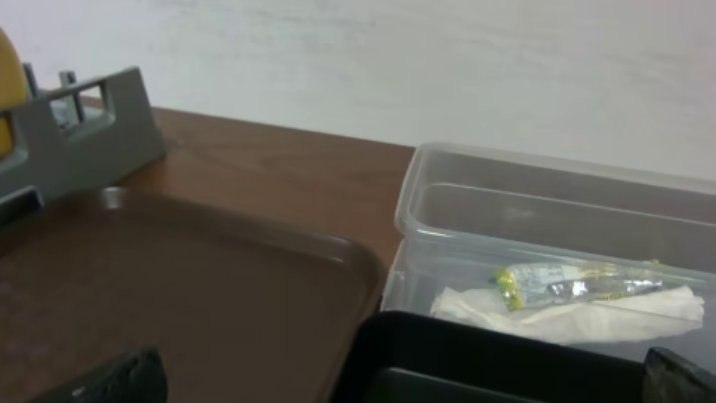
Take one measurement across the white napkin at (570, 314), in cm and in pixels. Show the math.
True size ~ 19.4 cm
Endpoints: (434, 316), (703, 314)
Size in the image = sqrt((703 - 434)**2 + (316 - 314)**2) = 269 px
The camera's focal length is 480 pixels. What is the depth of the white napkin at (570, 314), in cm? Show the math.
Depth = focal length * true size / size in the image = 480 * 19.4 / 269 = 34.6 cm
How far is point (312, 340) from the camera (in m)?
0.326
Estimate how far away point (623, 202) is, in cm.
36.9
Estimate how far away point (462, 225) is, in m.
0.390
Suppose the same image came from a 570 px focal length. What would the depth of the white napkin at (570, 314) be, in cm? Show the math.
Depth = focal length * true size / size in the image = 570 * 19.4 / 269 = 41.1 cm
